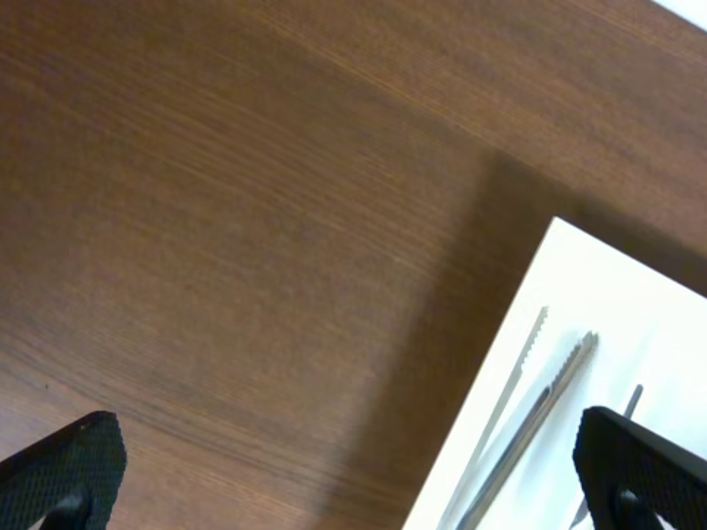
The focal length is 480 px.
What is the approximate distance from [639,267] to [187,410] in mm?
302

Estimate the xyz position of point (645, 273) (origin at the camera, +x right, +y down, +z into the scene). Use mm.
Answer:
(182, 5, 295)

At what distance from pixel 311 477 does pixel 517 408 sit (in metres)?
0.150

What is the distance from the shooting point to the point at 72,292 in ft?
0.997

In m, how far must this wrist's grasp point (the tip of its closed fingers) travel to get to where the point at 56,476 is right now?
0.050

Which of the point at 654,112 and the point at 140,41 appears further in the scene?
the point at 654,112

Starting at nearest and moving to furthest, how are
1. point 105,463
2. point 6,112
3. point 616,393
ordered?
point 105,463 → point 6,112 → point 616,393

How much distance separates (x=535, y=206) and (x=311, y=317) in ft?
0.573

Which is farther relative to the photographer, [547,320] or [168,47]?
[547,320]

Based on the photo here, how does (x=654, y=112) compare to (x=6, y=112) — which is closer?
(x=6, y=112)

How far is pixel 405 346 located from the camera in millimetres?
328

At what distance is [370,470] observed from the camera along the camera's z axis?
0.326 meters

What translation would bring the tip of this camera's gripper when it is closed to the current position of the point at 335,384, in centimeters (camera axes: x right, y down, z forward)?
(-1.2, 4.7, 22.8)

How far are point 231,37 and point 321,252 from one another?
6.02 inches

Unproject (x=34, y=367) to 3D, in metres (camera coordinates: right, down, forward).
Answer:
(-0.203, 0.065, 0.302)

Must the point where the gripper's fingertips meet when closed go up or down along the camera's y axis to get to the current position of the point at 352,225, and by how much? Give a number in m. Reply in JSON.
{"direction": "up", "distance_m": 0.060}

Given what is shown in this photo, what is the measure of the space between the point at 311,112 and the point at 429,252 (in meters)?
0.123

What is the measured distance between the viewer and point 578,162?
1.114 feet

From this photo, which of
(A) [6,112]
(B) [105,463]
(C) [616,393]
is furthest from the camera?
(C) [616,393]

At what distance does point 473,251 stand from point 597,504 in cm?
25.3

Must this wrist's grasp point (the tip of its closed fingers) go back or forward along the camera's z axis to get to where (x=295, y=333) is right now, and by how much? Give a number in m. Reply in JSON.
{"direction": "forward", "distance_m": 0.224}

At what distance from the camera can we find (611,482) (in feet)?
0.273

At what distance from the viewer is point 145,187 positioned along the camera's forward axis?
0.308 m

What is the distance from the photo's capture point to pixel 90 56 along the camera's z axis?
0.995 feet

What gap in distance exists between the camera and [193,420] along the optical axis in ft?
1.027

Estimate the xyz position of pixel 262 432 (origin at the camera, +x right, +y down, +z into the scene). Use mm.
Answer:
(-60, 111, 318)

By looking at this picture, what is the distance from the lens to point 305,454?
12.65 inches
